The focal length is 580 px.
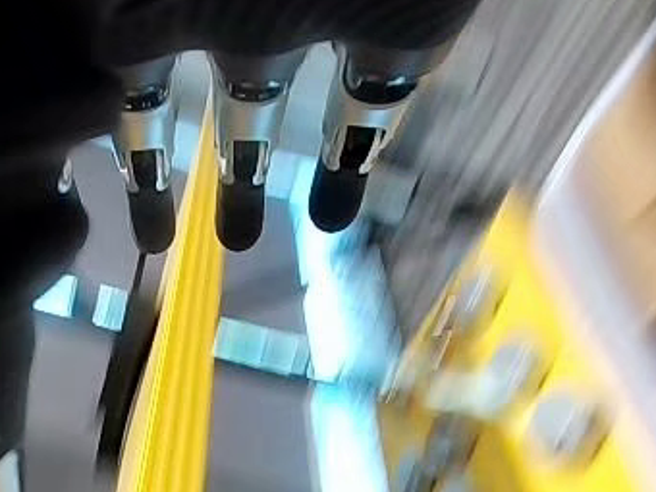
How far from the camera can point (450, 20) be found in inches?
2.85

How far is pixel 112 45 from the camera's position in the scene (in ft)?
0.169

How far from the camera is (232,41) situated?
64mm

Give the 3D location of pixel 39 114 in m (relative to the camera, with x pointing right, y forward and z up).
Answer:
(-0.024, 0.046, 0.011)

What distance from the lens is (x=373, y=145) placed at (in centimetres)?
14.2

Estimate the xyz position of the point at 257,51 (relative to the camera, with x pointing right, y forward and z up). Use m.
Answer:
(-0.008, 0.067, 0.021)

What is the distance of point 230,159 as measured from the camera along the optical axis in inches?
5.76

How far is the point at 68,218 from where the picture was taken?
56mm

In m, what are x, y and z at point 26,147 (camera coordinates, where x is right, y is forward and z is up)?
(-0.025, 0.047, 0.009)

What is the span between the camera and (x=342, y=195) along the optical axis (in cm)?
15.3

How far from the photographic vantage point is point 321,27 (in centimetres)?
6.7

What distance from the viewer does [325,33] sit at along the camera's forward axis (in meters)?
0.068
